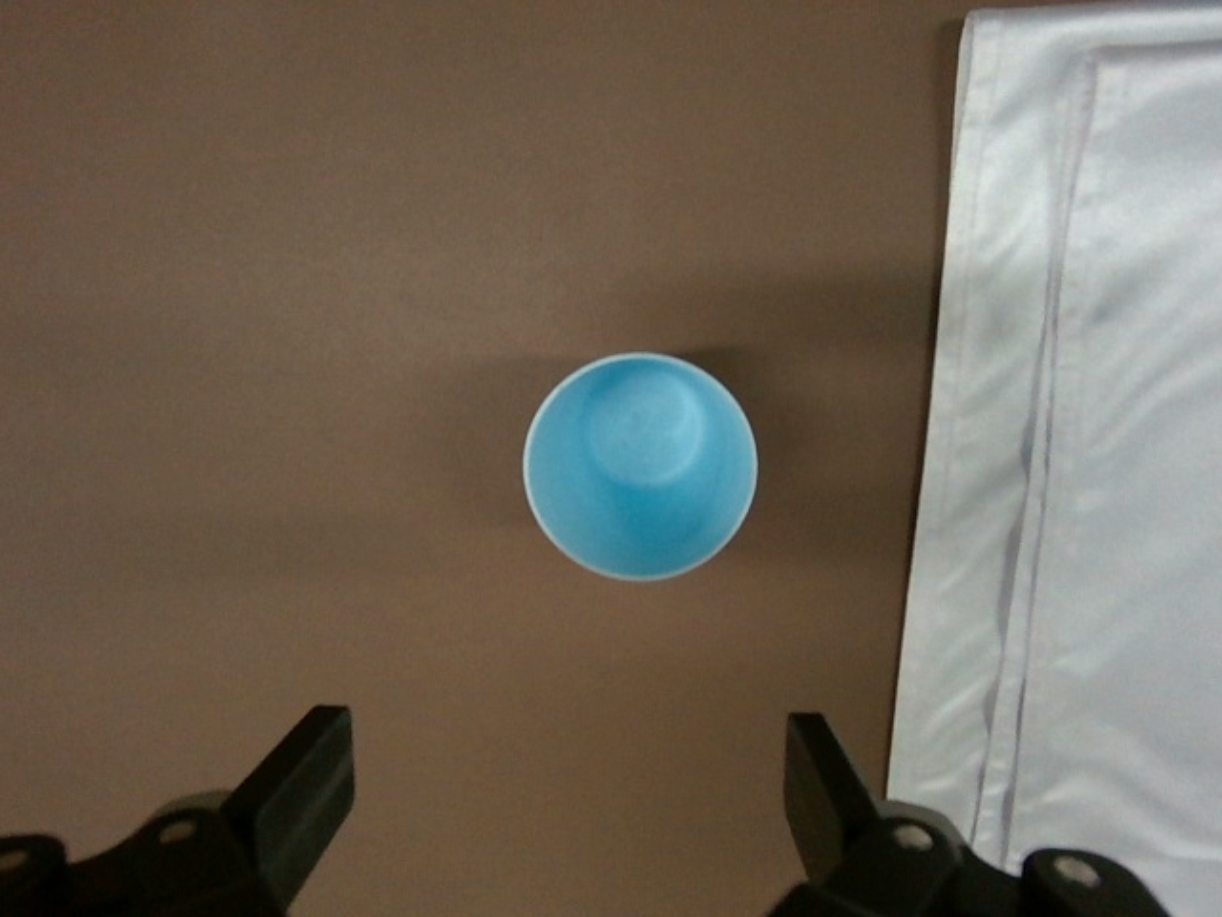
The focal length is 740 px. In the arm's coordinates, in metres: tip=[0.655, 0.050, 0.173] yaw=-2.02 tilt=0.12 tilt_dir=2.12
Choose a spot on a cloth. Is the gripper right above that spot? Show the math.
Cloth: at (1058, 725)
Spot straight below the gripper: (619, 532)
Gap right in the image ≈ 0.202 m
Gap up in the image ≈ -0.092 m
Image right, in the arm's axes = (cos(yaw), sin(yaw)) = (cos(-2.02), sin(-2.02)) = (-0.434, -0.901)
Image up, in the arm's axes = (-sin(yaw), cos(yaw)) = (0.901, -0.434)
Move = gap right × image right + gap up × image up = 0.202 × (-0.434, -0.901) + (-0.092) × (0.901, -0.434) = (-0.171, -0.142) m
Target = tip + move = (0.655, 0.050) + (-0.171, -0.142) = (0.484, -0.092) m
Distance to move = √((-0.171)² + (-0.142)²) = 0.222 m
Lined up (within 0.02 m)? 0.222 ≥ 0.02, so no
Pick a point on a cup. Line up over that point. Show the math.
Cup: at (638, 459)
Spot straight below the gripper: (619, 532)
Gap right in the image ≈ 0.009 m
Gap up in the image ≈ 0.033 m
Image right, in the arm's axes = (cos(yaw), sin(yaw)) = (cos(-2.02), sin(-2.02)) = (-0.434, -0.901)
Image up, in the arm's axes = (-sin(yaw), cos(yaw)) = (0.901, -0.434)
Move = gap right × image right + gap up × image up = 0.009 × (-0.434, -0.901) + 0.033 × (0.901, -0.434) = (0.026, -0.022) m
Target = tip + move = (0.655, 0.050) + (0.026, -0.022) = (0.681, 0.028) m
Distance to move = √(0.026² + (-0.022)²) = 0.034 m
Lined up before the move (within 0.02 m)? 0.034 ≥ 0.02, so no
